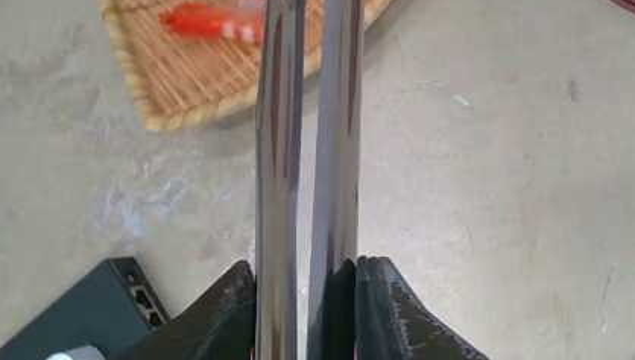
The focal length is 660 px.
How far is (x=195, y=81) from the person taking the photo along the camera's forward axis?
349mm

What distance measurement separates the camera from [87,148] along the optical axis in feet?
1.316

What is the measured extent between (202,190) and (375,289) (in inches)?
10.51

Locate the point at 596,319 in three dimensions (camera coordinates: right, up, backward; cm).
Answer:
(13.1, -6.6, -30.4)

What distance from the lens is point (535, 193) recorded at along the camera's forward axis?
1.034 ft

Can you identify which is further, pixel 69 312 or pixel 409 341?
pixel 69 312

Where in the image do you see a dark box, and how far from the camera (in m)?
(84,321), 0.366 m

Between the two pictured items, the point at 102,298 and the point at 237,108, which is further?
the point at 102,298

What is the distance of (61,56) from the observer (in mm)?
411

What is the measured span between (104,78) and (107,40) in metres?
0.023

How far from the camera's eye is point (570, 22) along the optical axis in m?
0.313

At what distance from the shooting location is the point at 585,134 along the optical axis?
0.309m

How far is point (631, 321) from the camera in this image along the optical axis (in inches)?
11.75

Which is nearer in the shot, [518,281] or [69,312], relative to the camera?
[518,281]

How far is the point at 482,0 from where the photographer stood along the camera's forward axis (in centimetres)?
32.8

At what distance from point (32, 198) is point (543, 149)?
303 millimetres

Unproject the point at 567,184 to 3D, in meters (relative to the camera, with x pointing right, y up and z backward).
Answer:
(0.121, -0.002, -0.310)

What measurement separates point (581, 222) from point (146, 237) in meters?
0.237
